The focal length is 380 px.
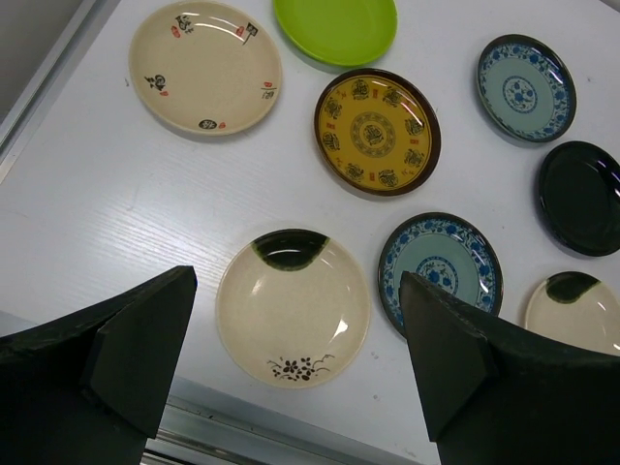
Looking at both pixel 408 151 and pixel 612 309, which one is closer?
pixel 408 151

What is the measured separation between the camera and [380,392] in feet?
1.266

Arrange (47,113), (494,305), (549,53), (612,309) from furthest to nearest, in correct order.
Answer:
(549,53), (612,309), (494,305), (47,113)

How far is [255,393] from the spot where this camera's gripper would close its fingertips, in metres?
0.250

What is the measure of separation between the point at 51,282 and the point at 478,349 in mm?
368

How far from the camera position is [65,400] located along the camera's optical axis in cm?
7.3

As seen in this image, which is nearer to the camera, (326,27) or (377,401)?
(377,401)

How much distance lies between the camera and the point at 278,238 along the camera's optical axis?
37.4cm

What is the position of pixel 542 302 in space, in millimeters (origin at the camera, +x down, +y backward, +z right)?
(79, -450, 277)

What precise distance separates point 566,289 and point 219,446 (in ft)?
1.402

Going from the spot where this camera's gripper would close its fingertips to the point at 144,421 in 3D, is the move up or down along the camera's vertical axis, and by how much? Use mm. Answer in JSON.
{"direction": "down", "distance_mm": 37}

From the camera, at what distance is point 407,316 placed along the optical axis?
0.445 feet

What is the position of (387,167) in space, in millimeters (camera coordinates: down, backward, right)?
(-78, -429, 88)

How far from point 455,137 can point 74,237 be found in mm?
428

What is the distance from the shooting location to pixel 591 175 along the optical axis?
49.7 centimetres

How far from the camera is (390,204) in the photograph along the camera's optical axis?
425mm

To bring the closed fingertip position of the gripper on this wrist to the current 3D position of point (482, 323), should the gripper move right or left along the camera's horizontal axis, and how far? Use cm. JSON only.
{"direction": "right", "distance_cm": 4.8}

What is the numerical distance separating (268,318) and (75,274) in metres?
0.180

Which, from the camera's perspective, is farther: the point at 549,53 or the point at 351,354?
the point at 549,53

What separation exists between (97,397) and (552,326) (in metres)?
0.499

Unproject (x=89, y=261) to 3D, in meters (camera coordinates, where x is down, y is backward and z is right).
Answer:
(0.023, -0.344, -0.201)

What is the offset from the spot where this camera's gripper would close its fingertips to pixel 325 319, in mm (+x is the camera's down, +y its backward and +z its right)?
(67, -235, 21)

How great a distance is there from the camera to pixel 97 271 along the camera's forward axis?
34.4cm

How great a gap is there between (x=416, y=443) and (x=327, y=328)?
0.488 feet

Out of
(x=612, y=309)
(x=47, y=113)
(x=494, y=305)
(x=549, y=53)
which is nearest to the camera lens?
(x=47, y=113)

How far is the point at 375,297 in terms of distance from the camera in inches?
15.87

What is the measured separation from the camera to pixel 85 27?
38.5cm
